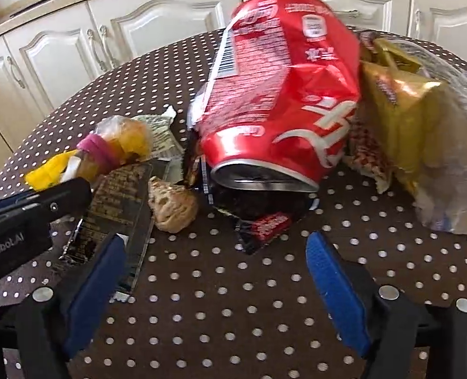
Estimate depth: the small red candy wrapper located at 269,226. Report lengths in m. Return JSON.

{"value_m": 0.148}

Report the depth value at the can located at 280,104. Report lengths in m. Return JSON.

{"value_m": 0.124}

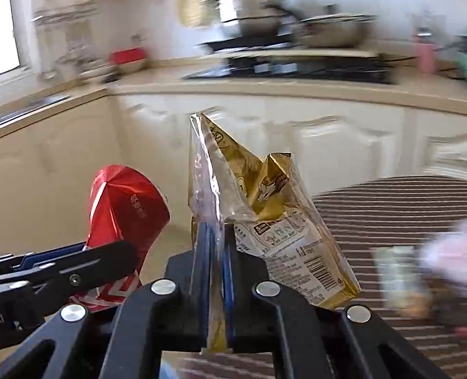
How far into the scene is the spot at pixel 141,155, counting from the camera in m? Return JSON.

{"value_m": 1.331}

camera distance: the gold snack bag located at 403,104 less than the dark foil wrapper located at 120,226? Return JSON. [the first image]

{"value": true}

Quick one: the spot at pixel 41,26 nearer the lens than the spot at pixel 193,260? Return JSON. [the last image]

{"value": false}

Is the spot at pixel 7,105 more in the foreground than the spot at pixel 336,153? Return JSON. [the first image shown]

{"value": false}

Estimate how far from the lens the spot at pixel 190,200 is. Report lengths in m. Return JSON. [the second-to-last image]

{"value_m": 0.158}

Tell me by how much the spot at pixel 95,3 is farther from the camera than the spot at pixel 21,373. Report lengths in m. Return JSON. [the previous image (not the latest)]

{"value_m": 0.478}

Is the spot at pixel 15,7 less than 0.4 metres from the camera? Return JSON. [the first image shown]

{"value": false}

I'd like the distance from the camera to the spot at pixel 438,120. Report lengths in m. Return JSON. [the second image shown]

{"value_m": 0.589}

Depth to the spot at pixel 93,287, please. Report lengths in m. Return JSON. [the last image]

{"value_m": 0.111}

